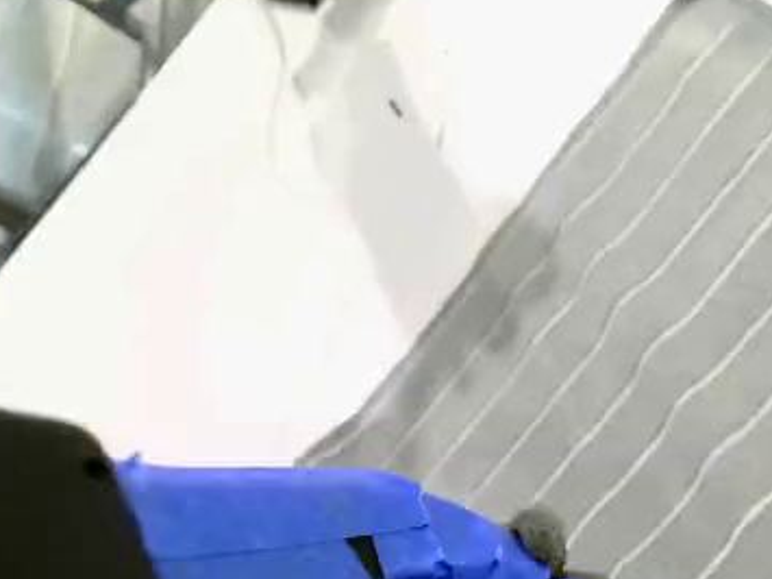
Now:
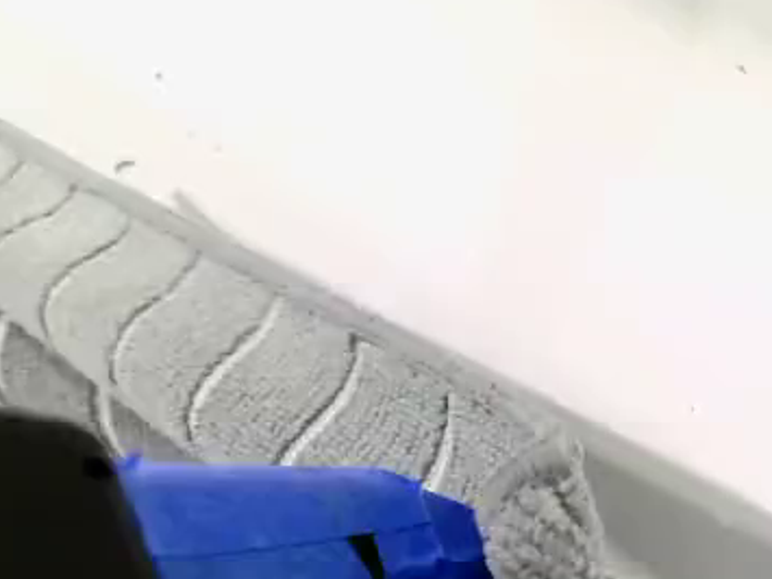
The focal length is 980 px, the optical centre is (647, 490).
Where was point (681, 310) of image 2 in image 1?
out of view
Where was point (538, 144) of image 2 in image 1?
out of view
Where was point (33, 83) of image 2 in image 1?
out of view
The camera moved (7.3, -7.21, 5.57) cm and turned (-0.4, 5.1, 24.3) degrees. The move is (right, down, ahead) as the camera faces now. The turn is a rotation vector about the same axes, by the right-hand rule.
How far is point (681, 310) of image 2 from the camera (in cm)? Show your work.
Same point in image 1: out of view, so can't triangulate
Depth ≈ 20.9 cm
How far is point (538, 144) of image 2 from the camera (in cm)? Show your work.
Same point in image 1: out of view, so can't triangulate
Depth ≈ 22.6 cm
